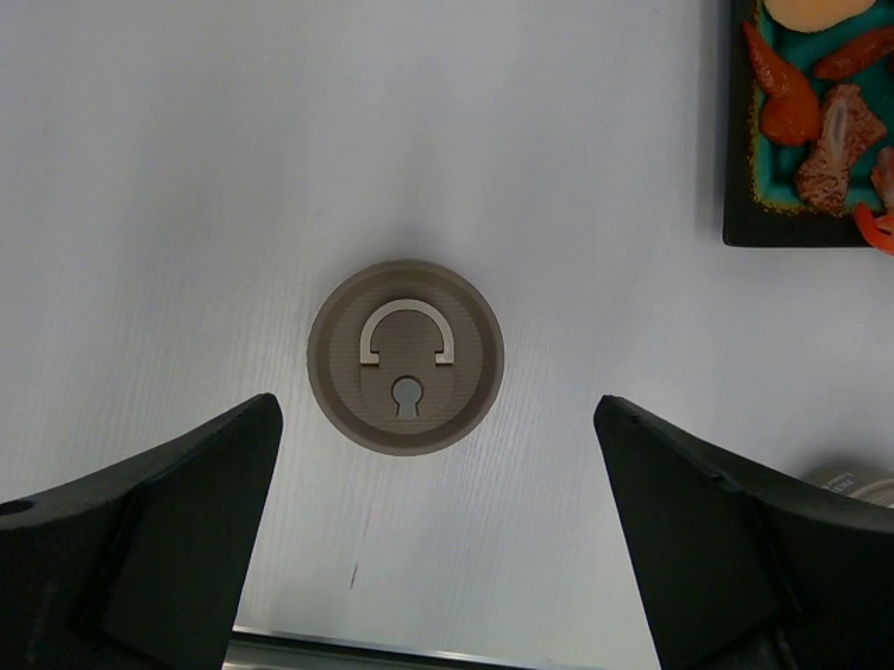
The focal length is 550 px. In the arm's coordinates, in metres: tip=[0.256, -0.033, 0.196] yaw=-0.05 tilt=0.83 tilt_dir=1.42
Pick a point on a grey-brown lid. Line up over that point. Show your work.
Grey-brown lid: pixel (405, 358)
Where the gripper would land: (412, 361)
Offset right in the picture ≈ -0.004 m
Offset up in the picture ≈ 0.002 m
Picture right, in the arm's axes = (cos(yaw), sin(yaw)) = (cos(-0.05), sin(-0.05)) = (0.999, -0.050)
Picture up, in the arm's axes = (-sin(yaw), cos(yaw)) = (0.050, 0.999)
Move = offset right × picture right + offset up × picture up = -0.004 × (0.999, -0.050) + 0.002 × (0.050, 0.999) = (-0.004, 0.002) m
New position = tip + move = (0.256, -0.033) + (-0.004, 0.002) = (0.252, -0.031) m
Distance to move = √((-0.004)² + 0.002²) = 0.004 m
Already lined up (within 0.02 m)? 0.004 < 0.02, so yes
